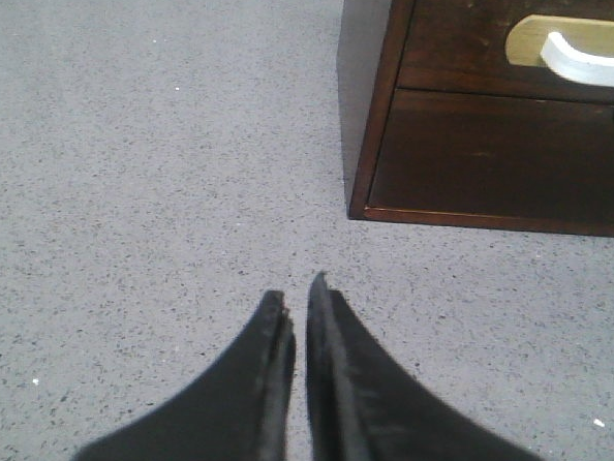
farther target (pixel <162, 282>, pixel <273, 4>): Pixel <273, 4>.
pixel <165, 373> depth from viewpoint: 0.290 meters.
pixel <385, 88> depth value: 0.307 meters.
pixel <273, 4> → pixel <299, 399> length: 0.526 meters.
